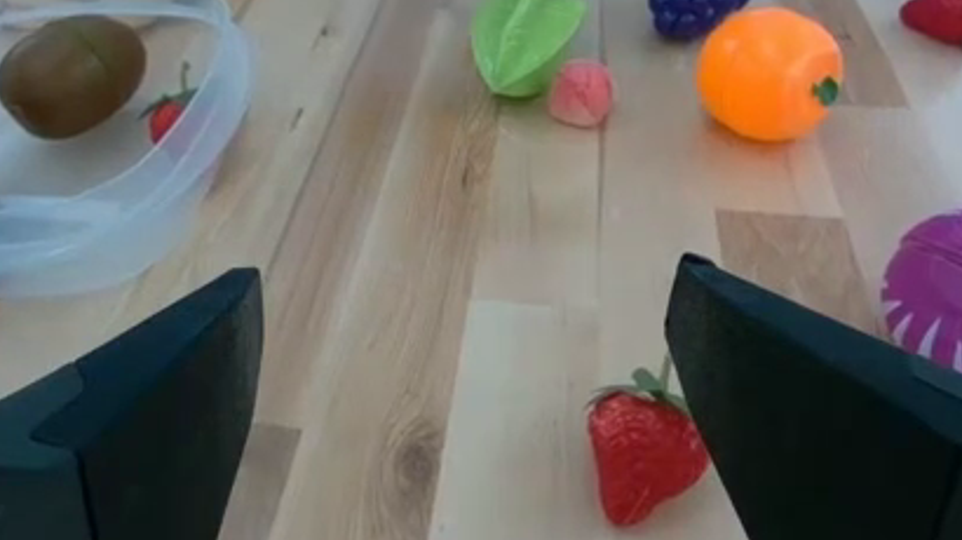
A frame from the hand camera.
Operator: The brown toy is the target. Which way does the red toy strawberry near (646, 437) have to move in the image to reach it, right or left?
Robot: Left.
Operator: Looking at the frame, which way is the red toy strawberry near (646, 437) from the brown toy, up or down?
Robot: Down.
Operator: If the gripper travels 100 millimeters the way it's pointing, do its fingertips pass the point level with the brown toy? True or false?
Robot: False.
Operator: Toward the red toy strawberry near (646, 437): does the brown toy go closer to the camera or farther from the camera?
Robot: Closer.
